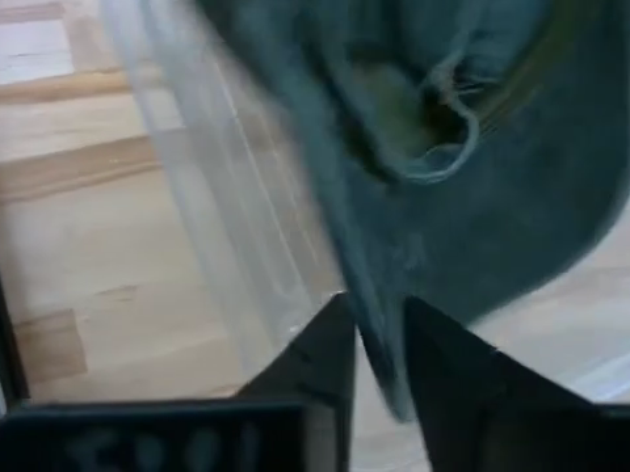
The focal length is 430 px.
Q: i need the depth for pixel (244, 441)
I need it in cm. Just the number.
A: 3.7
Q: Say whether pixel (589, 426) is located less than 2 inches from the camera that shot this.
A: yep
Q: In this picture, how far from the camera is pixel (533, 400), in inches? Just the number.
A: 2.2
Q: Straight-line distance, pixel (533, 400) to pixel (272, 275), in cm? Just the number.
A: 24.0
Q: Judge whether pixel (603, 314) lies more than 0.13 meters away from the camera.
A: yep
